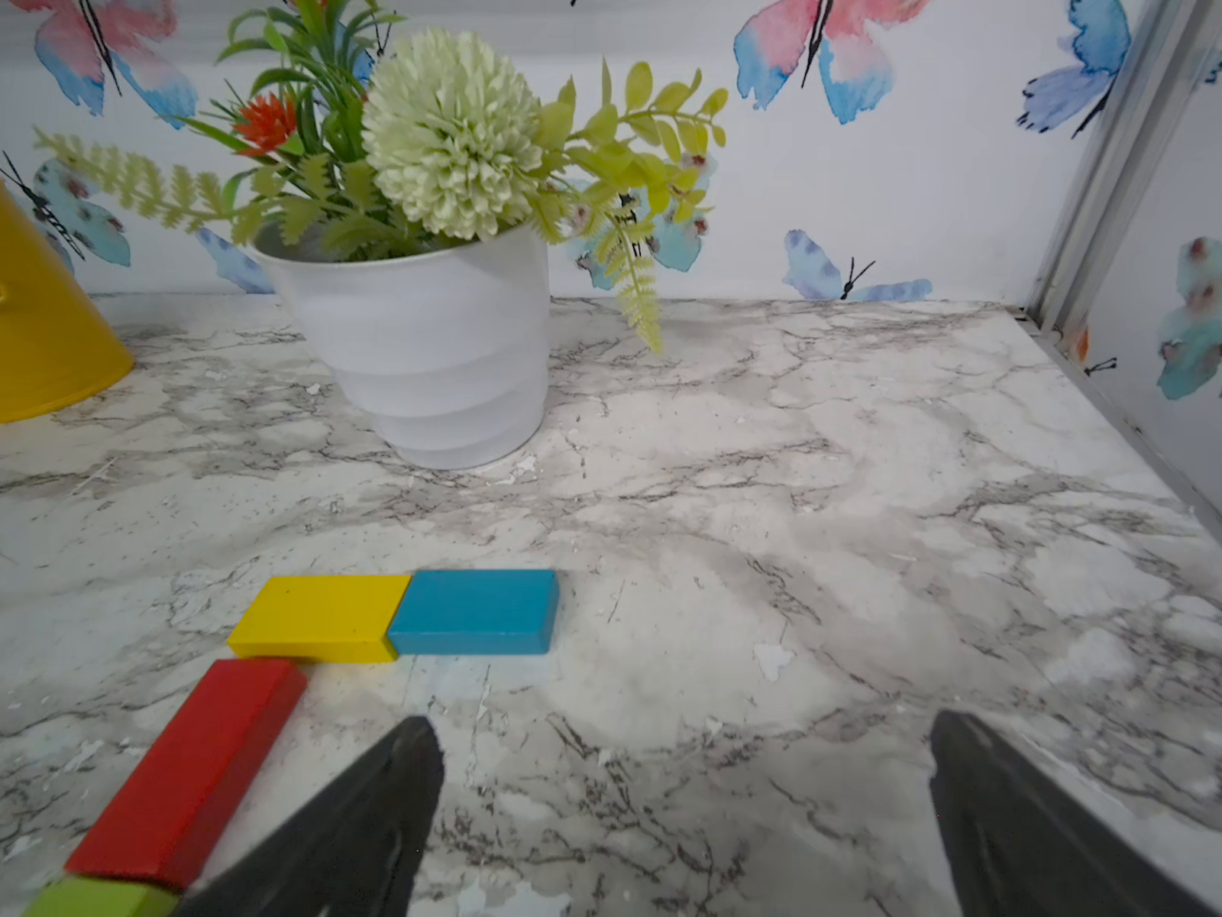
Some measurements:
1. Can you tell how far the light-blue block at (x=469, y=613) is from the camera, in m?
Approximately 0.202 meters.
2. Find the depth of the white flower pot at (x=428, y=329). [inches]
Approximately 8.6 inches.
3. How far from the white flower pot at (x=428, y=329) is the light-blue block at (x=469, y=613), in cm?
Approximately 11.2 centimeters.
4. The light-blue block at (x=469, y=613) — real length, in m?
Approximately 0.063 meters.
